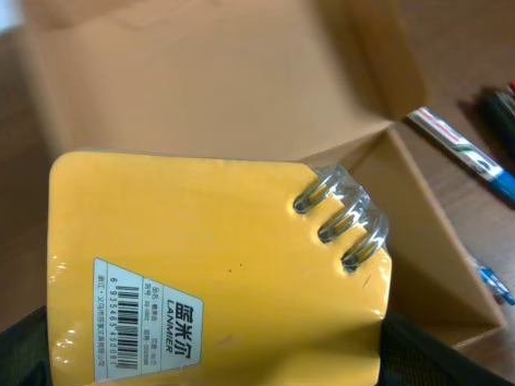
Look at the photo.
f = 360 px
**Question:** In which direction and by how much should the end effector translate sideways to align with the blue-capped marker near (511, 189), in centimetres?
**Answer:** 25.5 cm to the right

**Question:** Along the gripper's forward direction, how far do the fingertips have left to the blue-capped marker near (511, 189), in centimetres?
**Answer:** 20.4 cm

**Question:** Estimate the gripper-frame move that brings the fingertips to the yellow spiral notebook. In centimetres, please.
**Answer:** 0.2 cm to the right / 2.3 cm up / 0.7 cm back

